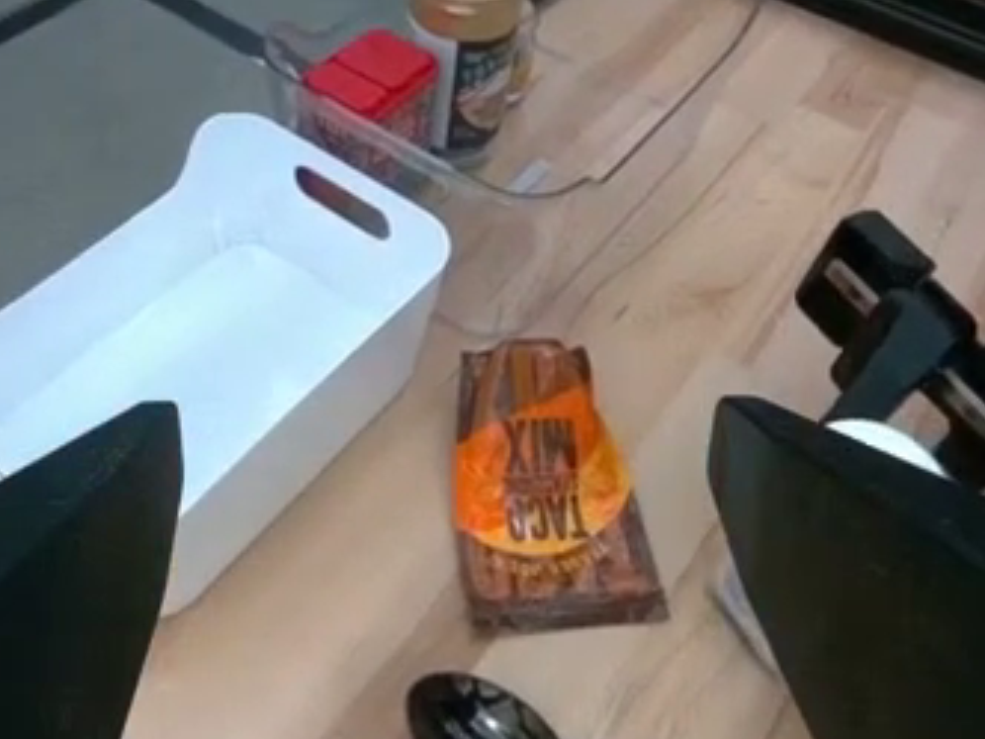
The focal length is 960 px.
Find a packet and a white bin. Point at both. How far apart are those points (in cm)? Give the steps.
Packet: at (538, 485), depth ≈ 41.4 cm
White bin: at (176, 375), depth ≈ 44.7 cm
Gap across the image ≈ 16.8 cm
Depth gap = 44.7 − 41.4 = 3.3 cm
Distance = √(gap across the image² + depth gap²) = √(16.8² + 3.3²) = 17.1 cm
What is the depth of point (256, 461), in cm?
34.7
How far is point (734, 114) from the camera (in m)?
0.599
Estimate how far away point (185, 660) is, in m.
0.366
